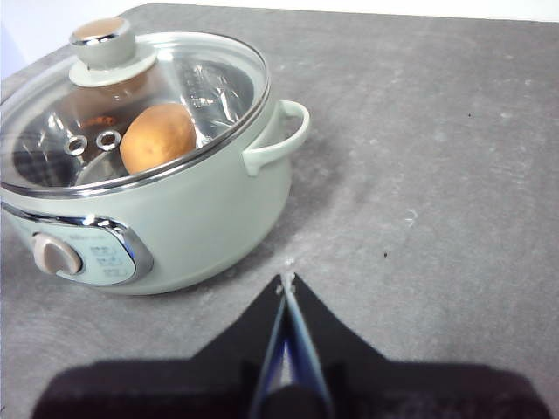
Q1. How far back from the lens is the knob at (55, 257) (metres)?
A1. 0.280 metres

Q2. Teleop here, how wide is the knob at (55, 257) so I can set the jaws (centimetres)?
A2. 3.1 centimetres

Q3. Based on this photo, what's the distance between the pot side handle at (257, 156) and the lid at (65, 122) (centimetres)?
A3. 22.1 centimetres

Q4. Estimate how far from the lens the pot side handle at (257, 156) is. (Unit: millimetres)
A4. 286 millimetres

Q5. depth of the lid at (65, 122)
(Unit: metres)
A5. 0.383 metres

